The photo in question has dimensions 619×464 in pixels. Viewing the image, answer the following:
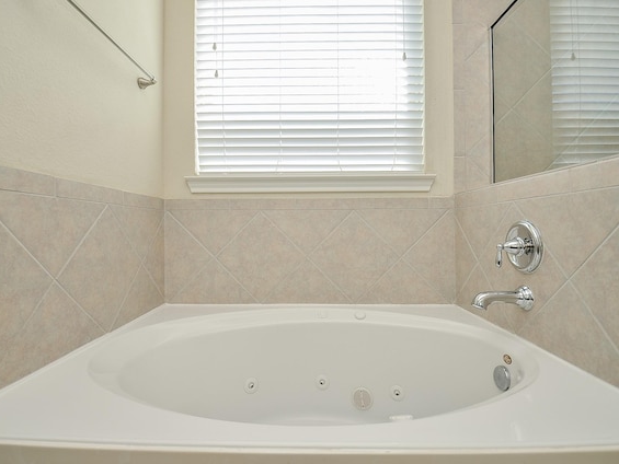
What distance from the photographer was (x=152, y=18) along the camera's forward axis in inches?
46.4

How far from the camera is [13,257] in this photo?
596mm

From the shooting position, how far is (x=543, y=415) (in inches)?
19.4

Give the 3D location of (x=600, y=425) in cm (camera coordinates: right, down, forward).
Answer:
(45, 30, 47)

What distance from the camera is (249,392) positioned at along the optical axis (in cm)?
101

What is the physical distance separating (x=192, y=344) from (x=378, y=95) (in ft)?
3.98

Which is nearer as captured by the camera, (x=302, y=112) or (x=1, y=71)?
(x=1, y=71)

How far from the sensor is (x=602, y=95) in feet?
2.57

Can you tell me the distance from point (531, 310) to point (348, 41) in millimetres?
1206

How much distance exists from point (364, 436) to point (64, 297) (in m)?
0.75

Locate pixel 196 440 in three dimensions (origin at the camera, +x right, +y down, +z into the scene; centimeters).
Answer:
(-16, 30, 42)

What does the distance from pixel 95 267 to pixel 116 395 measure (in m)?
0.44

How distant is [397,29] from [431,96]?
0.32m

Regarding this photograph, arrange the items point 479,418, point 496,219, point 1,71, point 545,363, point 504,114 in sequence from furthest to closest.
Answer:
point 504,114, point 496,219, point 545,363, point 1,71, point 479,418

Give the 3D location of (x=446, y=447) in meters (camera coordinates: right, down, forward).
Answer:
(0.19, 0.30, 0.41)

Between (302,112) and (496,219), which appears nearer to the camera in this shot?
(496,219)

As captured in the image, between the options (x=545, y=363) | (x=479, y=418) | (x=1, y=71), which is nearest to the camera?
(x=479, y=418)

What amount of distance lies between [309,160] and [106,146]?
737 millimetres

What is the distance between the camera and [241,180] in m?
1.25

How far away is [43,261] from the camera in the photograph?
67 centimetres

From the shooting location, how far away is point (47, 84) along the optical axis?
0.69 metres

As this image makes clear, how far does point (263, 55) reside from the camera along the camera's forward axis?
128cm

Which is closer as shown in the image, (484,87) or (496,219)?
(496,219)
